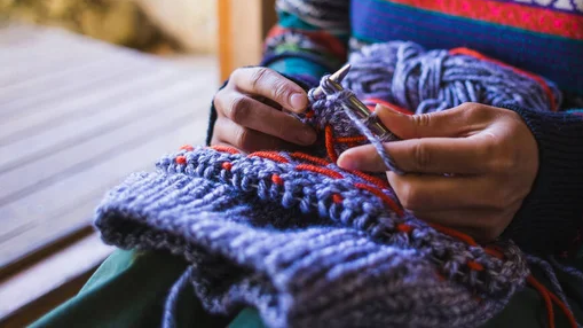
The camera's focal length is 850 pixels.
[INFO] range to the ball of blue yarn located at <440, 80>: 0.60 m.
[INFO] d(the ball of blue yarn located at <440, 80>, the sweater cuff located at <561, 182>): 0.12 m.
[INFO] line length the spot at pixel <368, 68> to the spot at pixel <313, 189>: 0.16 m.
[INFO] front-most of the spot at pixel <368, 68>, the spot at pixel <574, 181>: The spot at pixel <574, 181>.
[INFO] point-to-point distance the spot at pixel <387, 153>–the spot at pixel <574, 181>: 0.13 m.
